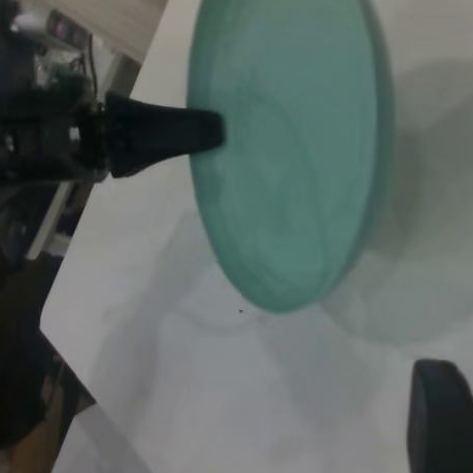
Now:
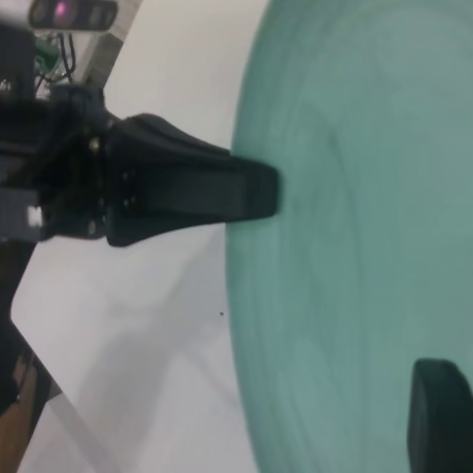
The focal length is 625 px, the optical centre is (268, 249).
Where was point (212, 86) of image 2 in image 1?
hidden
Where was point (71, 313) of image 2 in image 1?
[97, 318]
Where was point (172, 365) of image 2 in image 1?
[194, 360]
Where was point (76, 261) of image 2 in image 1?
[101, 268]
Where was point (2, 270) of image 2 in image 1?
[30, 288]
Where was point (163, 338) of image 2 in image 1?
[184, 336]
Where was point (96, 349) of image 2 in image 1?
[121, 350]
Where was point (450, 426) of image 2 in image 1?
on the gripper
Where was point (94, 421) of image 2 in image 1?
[120, 419]
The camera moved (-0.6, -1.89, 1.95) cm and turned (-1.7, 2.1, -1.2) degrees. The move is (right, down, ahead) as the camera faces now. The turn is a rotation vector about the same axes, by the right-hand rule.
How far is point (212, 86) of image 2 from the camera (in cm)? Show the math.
In image 1: hidden, so can't triangulate
Depth by eye ~ 64.6 cm
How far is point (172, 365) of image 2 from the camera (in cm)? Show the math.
In image 1: (194, 360)
Lens distortion: small
Corrected for the turn = (194, 360) rotated by (1.7, -2.1, 1.2) degrees = (169, 340)
Disparity in y = 340 - 365 = -25 px
Pixels from centre = 340 - 249 = 91 px
Depth = (focal length * move down - pixels from centre * move ahead) / disparity = (625 * (-1.89) - 91 * 1.95) / (-25) = (-1181.25 - 177.45) / (-25) = -1358.7 / (-25) = 54.3 cm
